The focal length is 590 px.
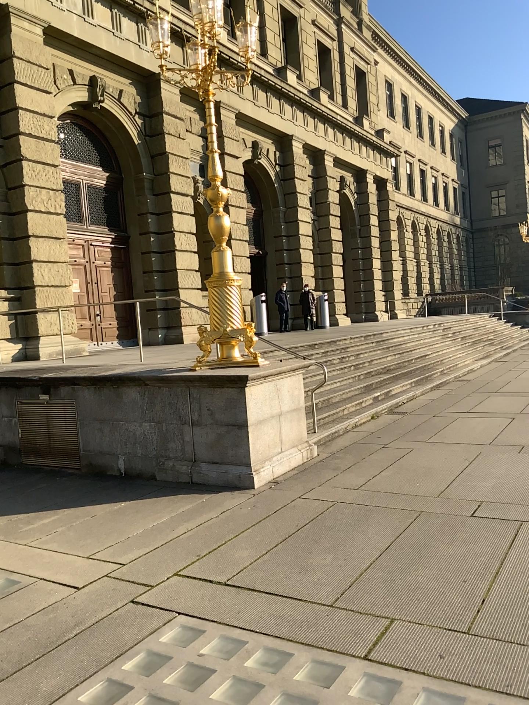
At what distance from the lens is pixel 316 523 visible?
14.7ft

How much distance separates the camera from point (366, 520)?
4.43 m

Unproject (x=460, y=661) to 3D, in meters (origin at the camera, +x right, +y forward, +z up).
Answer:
(0.88, 2.62, -1.42)

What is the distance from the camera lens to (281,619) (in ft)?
10.2

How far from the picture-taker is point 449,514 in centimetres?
438

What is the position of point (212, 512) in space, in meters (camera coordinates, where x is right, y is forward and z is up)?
(-0.43, 4.95, -1.42)

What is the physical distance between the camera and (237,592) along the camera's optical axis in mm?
3459

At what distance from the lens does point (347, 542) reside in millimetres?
4051

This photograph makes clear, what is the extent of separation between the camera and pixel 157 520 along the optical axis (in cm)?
486

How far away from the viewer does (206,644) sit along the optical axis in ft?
9.65

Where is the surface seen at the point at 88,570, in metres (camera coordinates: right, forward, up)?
(-1.17, 3.92, -1.51)

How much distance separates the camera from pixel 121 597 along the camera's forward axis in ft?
11.5

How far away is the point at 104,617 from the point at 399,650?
1.63m

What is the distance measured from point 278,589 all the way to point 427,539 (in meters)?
1.16
